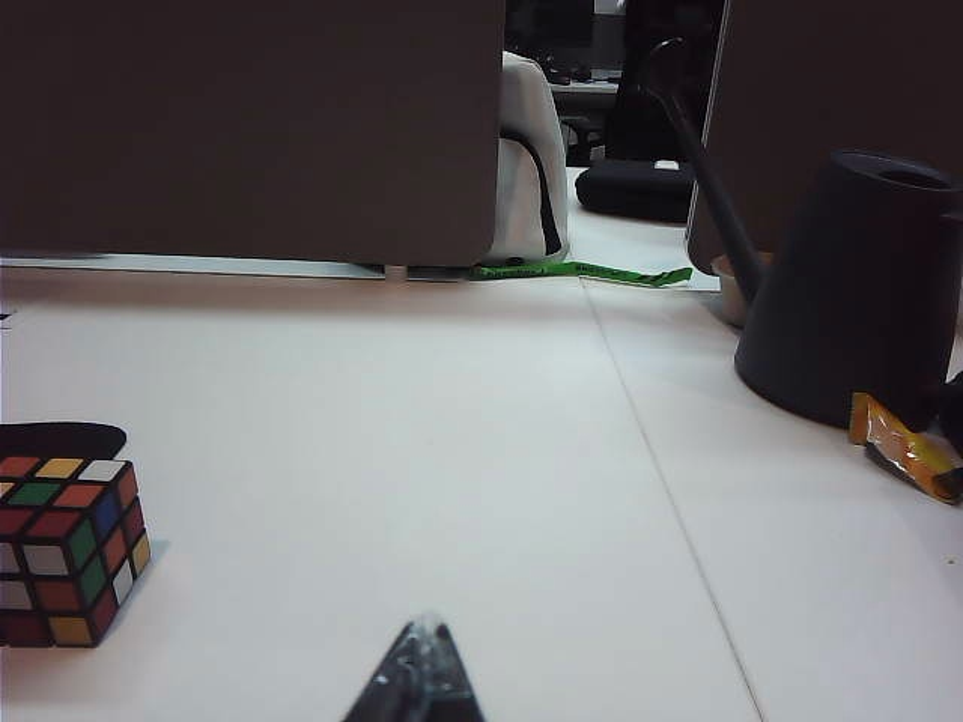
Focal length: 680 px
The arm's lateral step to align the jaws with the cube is 0.16m left.
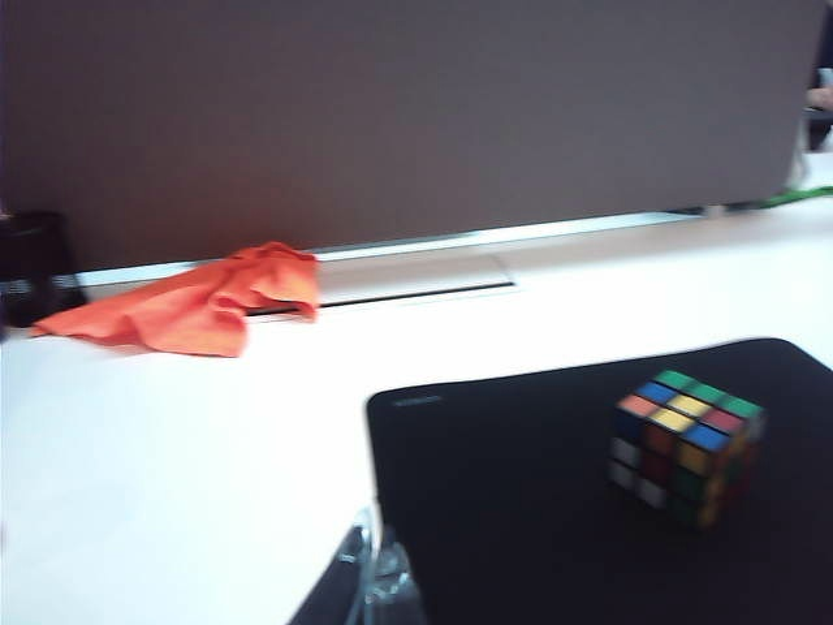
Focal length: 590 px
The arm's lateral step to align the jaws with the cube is 0.14m right.
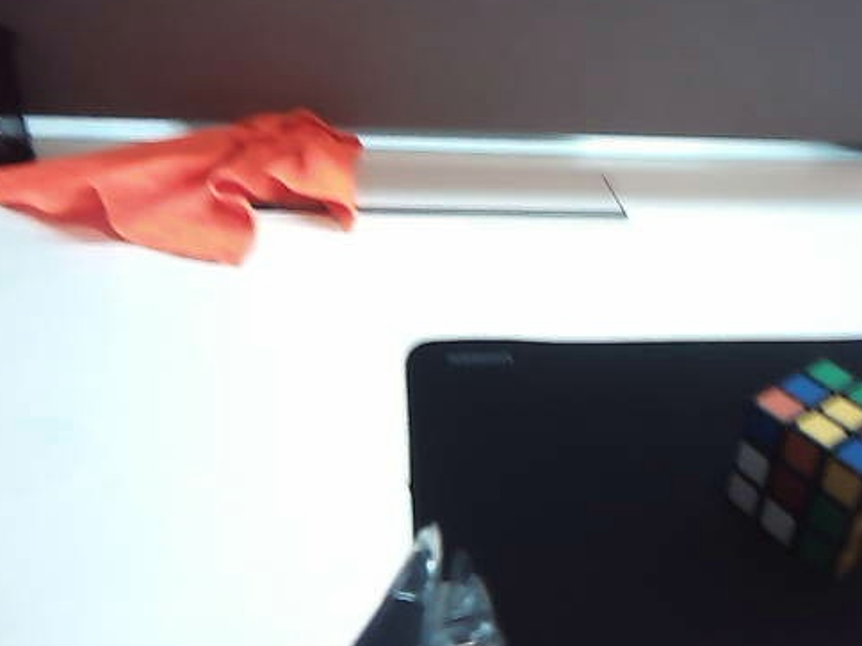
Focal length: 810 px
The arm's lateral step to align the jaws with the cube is 0.13m right.
